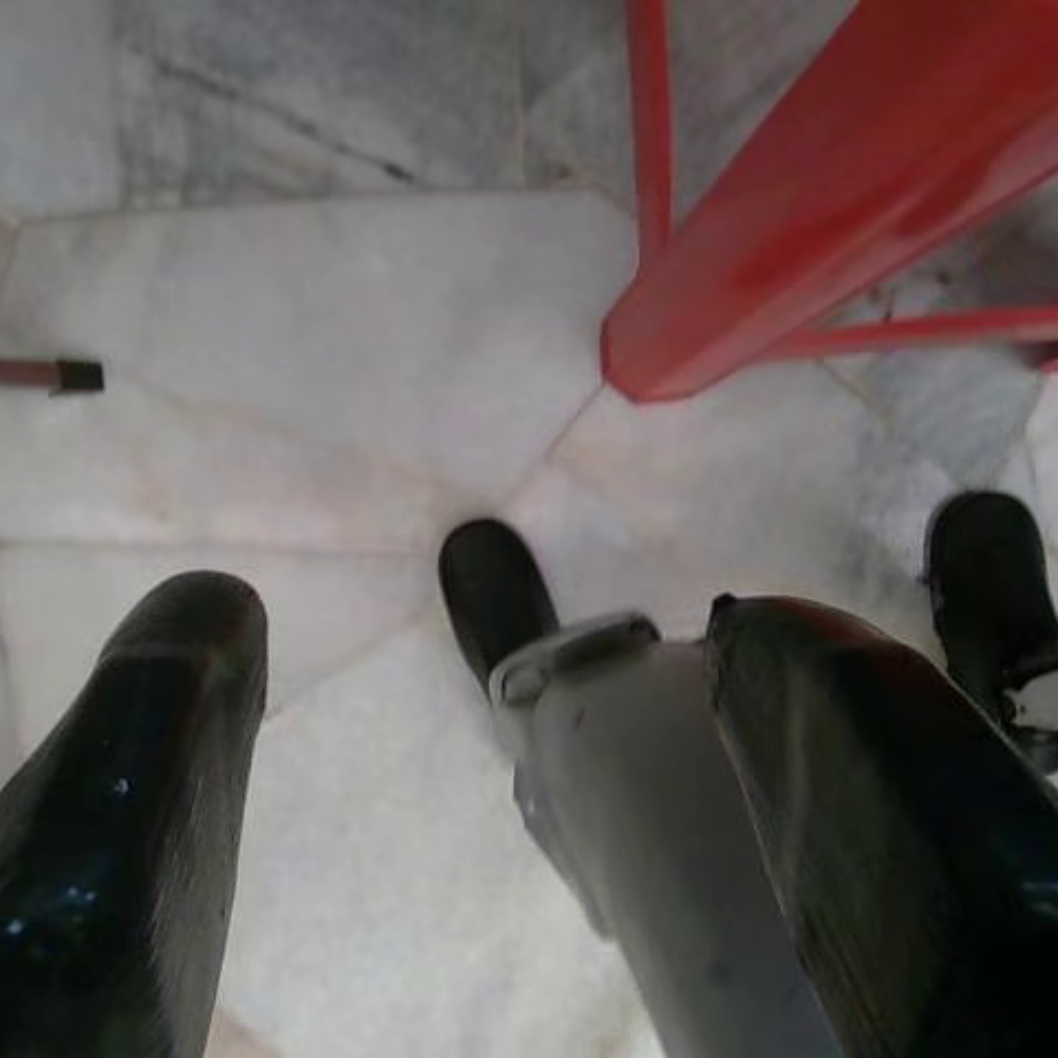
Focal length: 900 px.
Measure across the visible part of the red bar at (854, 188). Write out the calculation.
Physical size ≈ 7.8 cm
Endpoints: (792, 89), (902, 264)
Size in pixels = √((902 - 792)² + (264 - 89)²) = 207 px
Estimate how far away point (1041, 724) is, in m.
0.545
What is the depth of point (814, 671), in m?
0.080
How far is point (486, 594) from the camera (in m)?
0.613
